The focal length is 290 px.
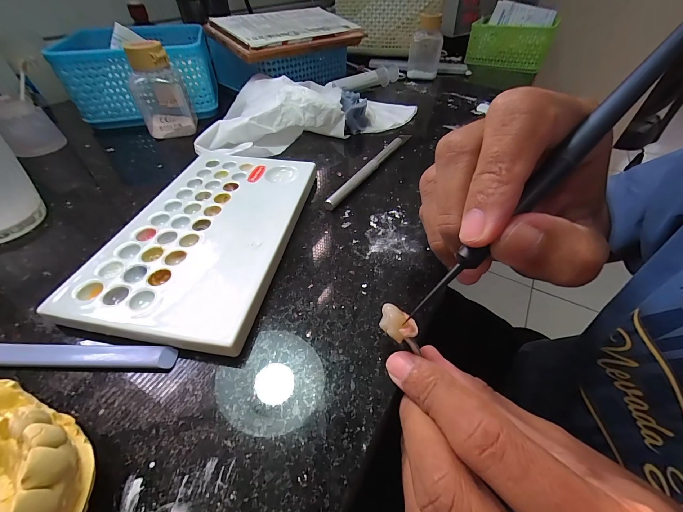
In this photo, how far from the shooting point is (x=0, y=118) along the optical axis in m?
0.233

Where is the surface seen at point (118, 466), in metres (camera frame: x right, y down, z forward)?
(-0.076, 0.072, 0.099)

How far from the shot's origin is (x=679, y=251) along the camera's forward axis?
0.188m

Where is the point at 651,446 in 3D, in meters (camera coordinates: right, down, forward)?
(0.209, 0.129, 0.194)

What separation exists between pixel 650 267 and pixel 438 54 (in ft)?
1.174

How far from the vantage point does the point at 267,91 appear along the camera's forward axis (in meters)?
0.274

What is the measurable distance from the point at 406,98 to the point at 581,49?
3.036 ft

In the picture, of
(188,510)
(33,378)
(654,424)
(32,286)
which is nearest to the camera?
(188,510)

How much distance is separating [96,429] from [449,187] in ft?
0.522

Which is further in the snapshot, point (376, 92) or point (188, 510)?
point (376, 92)

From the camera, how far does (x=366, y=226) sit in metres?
0.187

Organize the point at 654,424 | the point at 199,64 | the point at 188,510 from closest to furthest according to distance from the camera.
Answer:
1. the point at 188,510
2. the point at 654,424
3. the point at 199,64

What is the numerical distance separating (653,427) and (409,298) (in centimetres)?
20.6

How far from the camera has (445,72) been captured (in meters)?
0.424

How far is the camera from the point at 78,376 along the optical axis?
0.390 ft

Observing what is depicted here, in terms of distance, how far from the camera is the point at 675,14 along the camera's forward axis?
2.696 ft

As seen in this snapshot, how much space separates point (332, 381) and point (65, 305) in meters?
0.125

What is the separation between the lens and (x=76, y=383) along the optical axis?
0.384ft

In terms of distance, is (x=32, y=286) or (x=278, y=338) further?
(x=32, y=286)

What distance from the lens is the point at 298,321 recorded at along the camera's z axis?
0.139 metres

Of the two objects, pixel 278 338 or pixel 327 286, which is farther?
pixel 327 286

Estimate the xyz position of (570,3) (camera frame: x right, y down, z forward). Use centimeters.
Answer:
(65.1, -71.9, 81.8)

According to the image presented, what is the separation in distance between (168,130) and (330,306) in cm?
24.8
